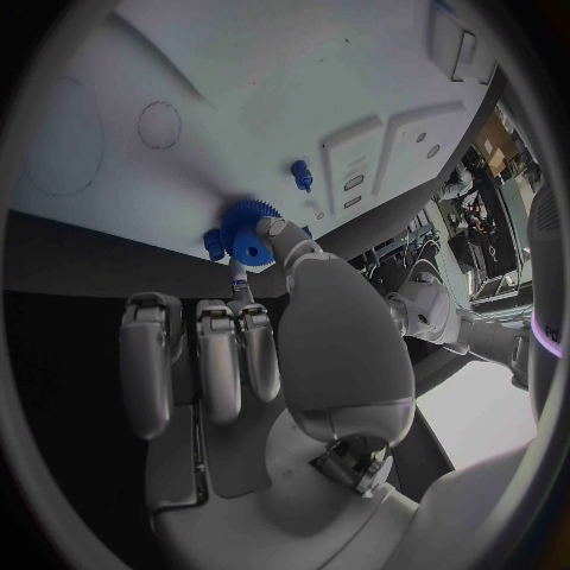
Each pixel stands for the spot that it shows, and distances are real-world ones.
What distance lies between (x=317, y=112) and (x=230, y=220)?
0.298ft

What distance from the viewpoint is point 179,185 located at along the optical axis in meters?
0.086

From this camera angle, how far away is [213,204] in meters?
0.116

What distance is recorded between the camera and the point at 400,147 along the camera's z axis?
0.108 metres

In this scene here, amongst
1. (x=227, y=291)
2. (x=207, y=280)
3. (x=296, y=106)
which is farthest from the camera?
(x=227, y=291)

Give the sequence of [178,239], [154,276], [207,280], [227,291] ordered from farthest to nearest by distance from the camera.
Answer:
1. [227,291]
2. [207,280]
3. [154,276]
4. [178,239]

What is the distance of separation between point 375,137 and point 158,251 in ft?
0.714

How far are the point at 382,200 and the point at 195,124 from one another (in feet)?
0.868

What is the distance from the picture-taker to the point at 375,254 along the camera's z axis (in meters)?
1.195

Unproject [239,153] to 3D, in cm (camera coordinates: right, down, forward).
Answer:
(-2.7, -6.7, 8.7)

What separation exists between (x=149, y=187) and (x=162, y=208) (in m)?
0.020

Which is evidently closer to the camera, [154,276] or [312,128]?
[312,128]

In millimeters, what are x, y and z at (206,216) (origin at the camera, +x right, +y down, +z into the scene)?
(-64, -47, 123)

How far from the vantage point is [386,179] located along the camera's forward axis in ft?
0.517

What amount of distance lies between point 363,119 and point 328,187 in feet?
0.218

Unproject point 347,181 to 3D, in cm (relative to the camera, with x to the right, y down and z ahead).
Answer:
(6.6, -8.3, 13.9)

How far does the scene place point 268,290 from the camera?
1.562 feet

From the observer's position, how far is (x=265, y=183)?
12.0cm

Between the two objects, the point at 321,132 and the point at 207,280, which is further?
the point at 207,280

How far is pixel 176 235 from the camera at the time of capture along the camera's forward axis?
4.86 inches

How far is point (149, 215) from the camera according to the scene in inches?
3.54

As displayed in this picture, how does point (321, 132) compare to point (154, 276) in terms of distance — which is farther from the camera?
point (154, 276)

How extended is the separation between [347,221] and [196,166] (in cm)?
23.8
